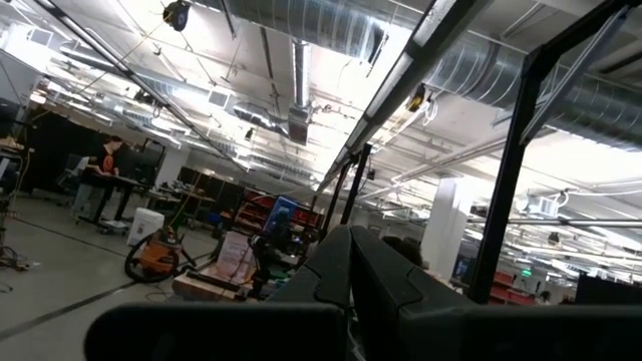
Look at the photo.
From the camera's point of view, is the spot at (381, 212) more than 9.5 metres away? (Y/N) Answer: N
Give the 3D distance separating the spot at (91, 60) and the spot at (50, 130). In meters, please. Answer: 1.44 metres
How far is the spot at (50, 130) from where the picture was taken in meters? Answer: 5.44 metres
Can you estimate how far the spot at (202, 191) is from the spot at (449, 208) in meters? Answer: 4.12 metres
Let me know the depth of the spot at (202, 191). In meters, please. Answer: 5.70 metres
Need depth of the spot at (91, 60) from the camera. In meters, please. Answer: 5.13 metres
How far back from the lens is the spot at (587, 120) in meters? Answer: 2.43 metres
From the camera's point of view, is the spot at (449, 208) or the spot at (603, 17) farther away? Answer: the spot at (449, 208)
